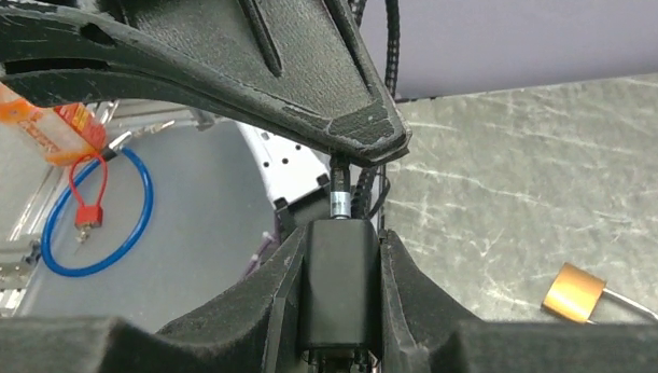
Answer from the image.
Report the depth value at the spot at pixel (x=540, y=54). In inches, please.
25.4in
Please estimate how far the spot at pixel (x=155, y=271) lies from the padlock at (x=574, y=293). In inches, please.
20.3in
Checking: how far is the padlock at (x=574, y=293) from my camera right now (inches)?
18.2in
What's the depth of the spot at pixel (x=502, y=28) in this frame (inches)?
24.4in
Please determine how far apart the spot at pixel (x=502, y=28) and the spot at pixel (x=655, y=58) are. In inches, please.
9.2in
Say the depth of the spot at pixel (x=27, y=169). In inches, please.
33.8in
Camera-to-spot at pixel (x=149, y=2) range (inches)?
5.2in
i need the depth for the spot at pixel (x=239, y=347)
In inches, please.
2.5in
